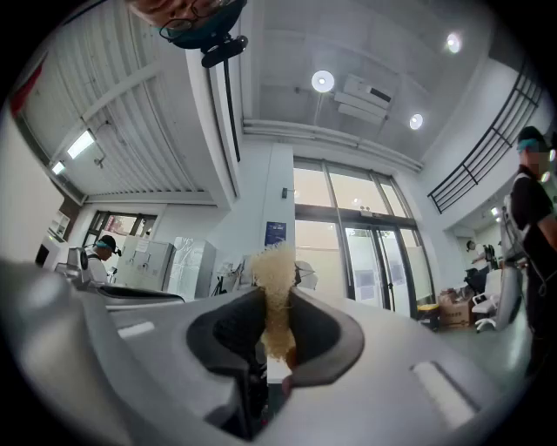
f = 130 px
Operator: The surface at 389,182 is further than the surface at 356,205 by how much (feet)?
Robot: about 2.5ft
Operator: The surface at 197,224 is further than the surface at 223,133 by how much (feet)?
Robot: about 2.2ft
Operator: The surface at 267,143 is further than the surface at 275,323 by how much (feet)?
Robot: about 10.2ft
